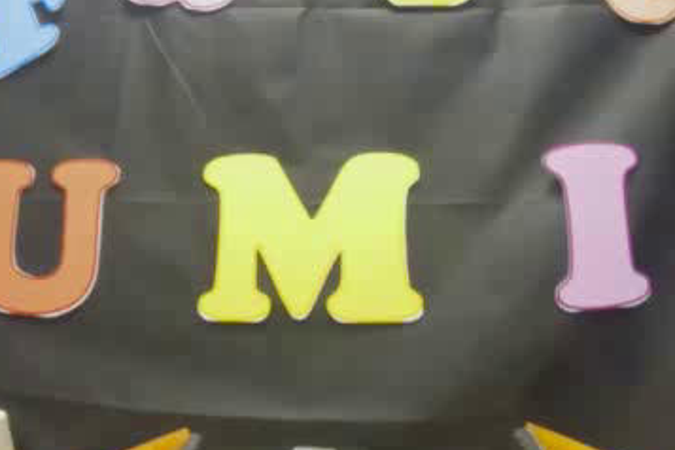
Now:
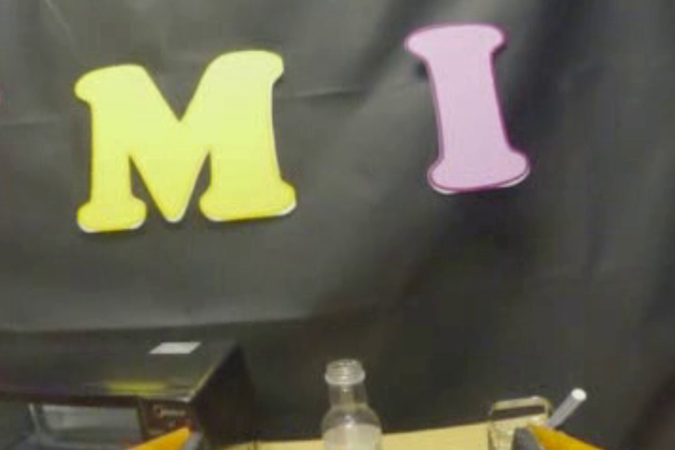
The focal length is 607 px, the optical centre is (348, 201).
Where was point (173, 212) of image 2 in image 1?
[298, 310]
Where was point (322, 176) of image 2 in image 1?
[451, 286]
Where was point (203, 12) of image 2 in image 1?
[339, 105]
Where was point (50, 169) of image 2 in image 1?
[171, 252]
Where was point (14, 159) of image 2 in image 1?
[133, 238]
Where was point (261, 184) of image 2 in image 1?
[390, 289]
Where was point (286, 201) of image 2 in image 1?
[413, 308]
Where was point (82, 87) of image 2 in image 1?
[210, 172]
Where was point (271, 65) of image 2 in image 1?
[407, 169]
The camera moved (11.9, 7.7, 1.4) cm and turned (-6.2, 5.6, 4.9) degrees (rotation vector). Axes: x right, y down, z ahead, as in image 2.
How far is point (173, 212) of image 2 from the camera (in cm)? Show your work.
In image 1: (298, 310)
Lens distortion: too large to triangulate
Depth ≈ 92.1 cm
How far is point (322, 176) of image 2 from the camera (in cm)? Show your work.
In image 1: (451, 286)
Lens distortion: too large to triangulate
Depth ≈ 93.0 cm
